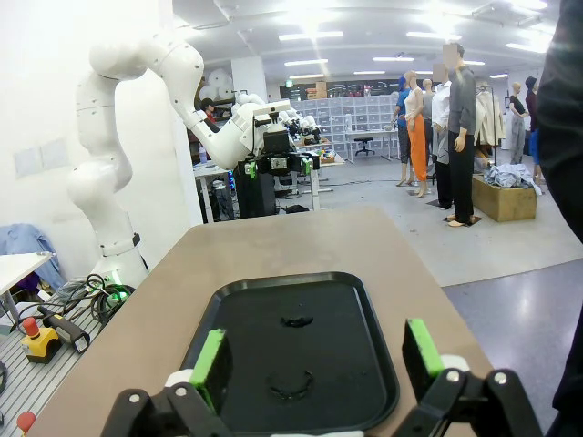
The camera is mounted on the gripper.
1. Length of the straight line joining pixel column 203, row 124 and pixel column 363, row 353? In centimetres, please. Reply in plain English.
Roughly 62.2 cm.
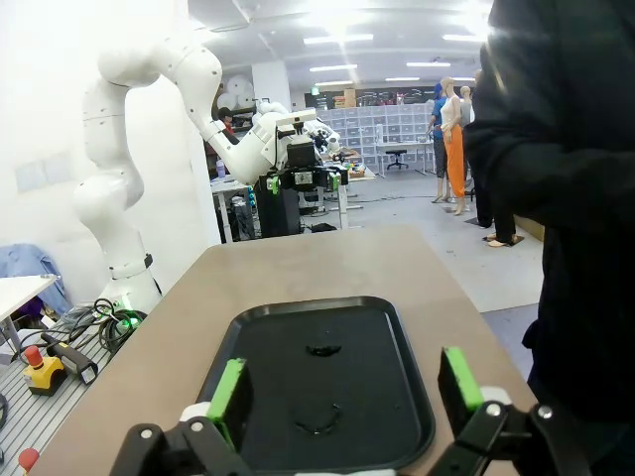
2. Length of the straight line joining pixel column 280, row 98 and pixel column 168, row 129? In centimetres, please. Reply in plain English.
Roughly 403.6 cm.
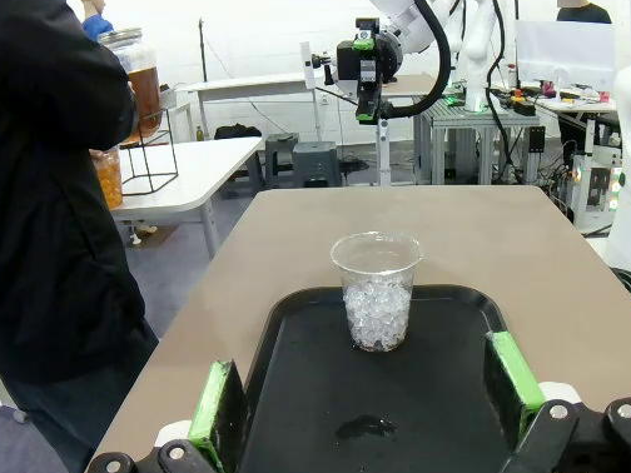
3. Length of the straight line joining pixel column 20, row 59 and pixel column 607, row 130? In centimetres, please. Reply in plain English.
Roughly 288.3 cm.
